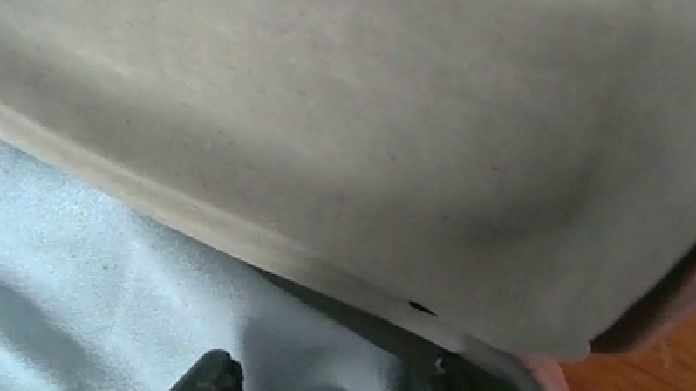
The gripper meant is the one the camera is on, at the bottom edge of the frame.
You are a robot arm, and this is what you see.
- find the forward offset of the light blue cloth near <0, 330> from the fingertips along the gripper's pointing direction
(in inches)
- 1.0 in
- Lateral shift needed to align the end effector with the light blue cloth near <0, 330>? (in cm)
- 6.2 cm to the left
